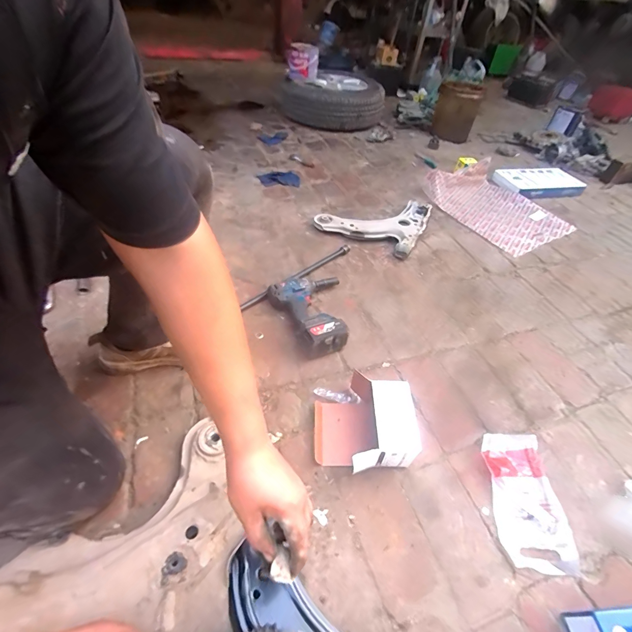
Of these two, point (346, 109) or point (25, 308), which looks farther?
point (346, 109)

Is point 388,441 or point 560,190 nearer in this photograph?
point 388,441

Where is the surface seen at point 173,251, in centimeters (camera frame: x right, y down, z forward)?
(-14.4, -6.5, 35.1)

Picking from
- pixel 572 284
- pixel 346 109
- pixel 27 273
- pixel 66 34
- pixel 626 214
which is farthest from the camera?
pixel 346 109

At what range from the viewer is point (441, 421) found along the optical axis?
2.478 ft

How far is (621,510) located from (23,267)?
3.420ft

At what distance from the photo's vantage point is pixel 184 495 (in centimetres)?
59.3

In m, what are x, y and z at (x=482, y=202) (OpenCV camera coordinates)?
(0.706, -0.484, 1.471)

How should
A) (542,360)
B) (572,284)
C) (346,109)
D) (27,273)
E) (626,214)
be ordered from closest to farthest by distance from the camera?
(27,273)
(542,360)
(572,284)
(626,214)
(346,109)

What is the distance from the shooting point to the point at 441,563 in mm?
590

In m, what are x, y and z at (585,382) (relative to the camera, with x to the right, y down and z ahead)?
(0.671, 0.165, 0.859)

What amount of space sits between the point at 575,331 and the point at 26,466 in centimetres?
124.1

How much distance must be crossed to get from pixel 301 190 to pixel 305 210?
0.170 meters

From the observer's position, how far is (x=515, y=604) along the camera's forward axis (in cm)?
55.3

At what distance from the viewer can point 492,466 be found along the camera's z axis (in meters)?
0.673

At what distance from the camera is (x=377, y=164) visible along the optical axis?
1.683 metres

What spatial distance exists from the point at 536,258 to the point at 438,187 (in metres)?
0.482

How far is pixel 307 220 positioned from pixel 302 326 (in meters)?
0.586

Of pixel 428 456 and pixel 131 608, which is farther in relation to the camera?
pixel 428 456

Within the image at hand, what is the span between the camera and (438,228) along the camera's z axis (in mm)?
1320

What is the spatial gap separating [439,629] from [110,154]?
29.48 inches

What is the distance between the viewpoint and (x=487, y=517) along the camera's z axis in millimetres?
637

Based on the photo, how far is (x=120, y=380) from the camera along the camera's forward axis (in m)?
0.769
